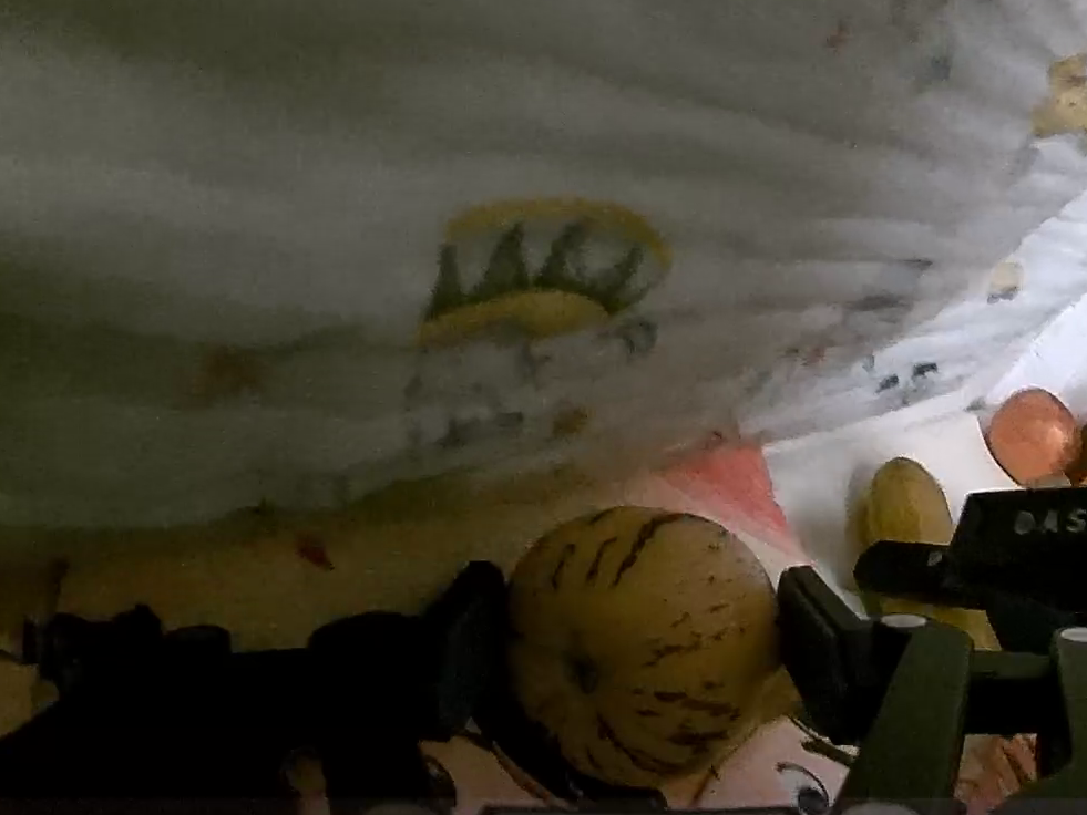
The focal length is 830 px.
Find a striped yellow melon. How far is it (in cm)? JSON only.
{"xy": [646, 617], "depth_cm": 12.1}
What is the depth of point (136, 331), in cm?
6.1
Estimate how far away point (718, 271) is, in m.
0.120
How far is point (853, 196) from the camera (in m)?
0.129
